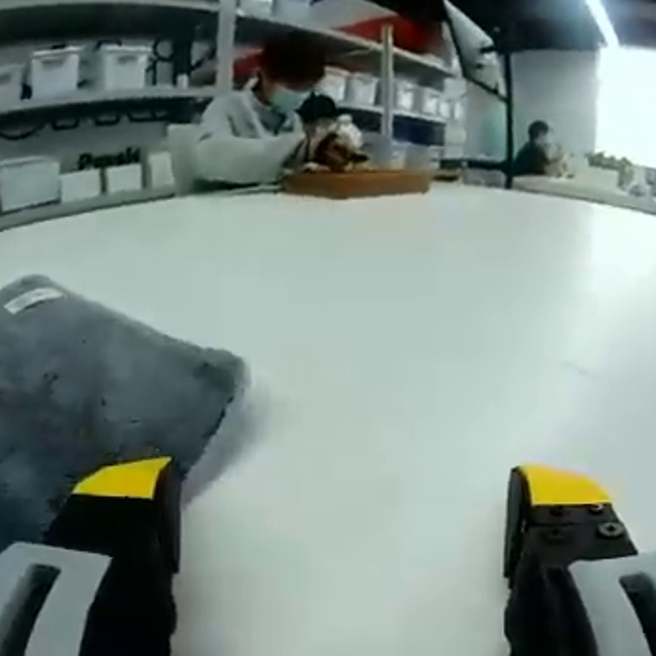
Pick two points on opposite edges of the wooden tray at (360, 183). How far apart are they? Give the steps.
Real span ≈ 39.8 cm
Edges: (284, 187), (430, 181)
Span in the image = sqrt((430 - 284)^2 + (187 - 181)^2) = 146 px
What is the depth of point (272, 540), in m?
0.108
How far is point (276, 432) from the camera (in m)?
0.161
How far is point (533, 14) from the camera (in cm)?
362.8
